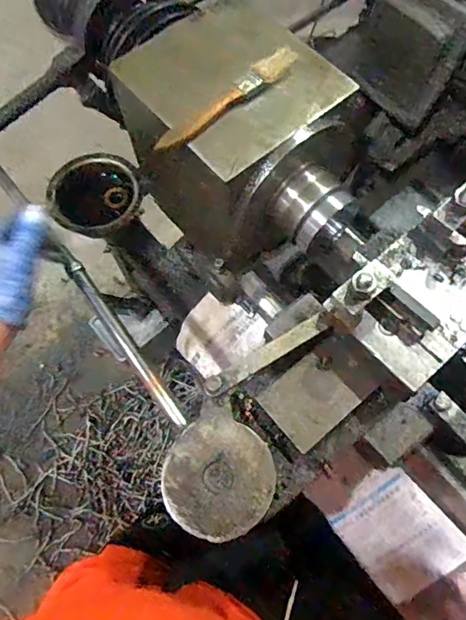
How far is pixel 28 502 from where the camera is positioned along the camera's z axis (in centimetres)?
123.6

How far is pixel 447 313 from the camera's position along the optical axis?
1.452ft

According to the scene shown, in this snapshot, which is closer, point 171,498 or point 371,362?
point 171,498

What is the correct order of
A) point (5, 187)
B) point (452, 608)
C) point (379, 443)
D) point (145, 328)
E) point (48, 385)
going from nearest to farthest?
point (379, 443) → point (452, 608) → point (5, 187) → point (145, 328) → point (48, 385)

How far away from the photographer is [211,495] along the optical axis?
416 mm

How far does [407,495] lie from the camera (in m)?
0.53

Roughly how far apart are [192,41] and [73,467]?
3.658 feet

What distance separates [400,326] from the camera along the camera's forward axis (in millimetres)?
437

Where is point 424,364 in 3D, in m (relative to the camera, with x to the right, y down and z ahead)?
(0.170, 0.049, 0.424)

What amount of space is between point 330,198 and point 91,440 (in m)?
1.07

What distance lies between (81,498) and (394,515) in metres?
0.94

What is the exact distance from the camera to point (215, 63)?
482 mm

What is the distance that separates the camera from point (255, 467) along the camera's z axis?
0.42 metres

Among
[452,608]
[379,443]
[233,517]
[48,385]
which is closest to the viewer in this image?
[233,517]

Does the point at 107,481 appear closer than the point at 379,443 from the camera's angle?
No

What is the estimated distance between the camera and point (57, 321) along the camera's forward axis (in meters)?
1.49

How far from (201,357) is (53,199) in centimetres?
30.9

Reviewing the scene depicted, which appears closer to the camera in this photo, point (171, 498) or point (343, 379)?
point (171, 498)

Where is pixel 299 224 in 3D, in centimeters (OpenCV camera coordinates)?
(6.1, -7.8, 43.7)

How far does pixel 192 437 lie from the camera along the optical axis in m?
0.44

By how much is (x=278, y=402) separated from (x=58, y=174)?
18.66 inches

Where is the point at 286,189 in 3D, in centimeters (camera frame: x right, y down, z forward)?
(4.9, -11.0, 43.5)

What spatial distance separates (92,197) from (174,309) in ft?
0.66
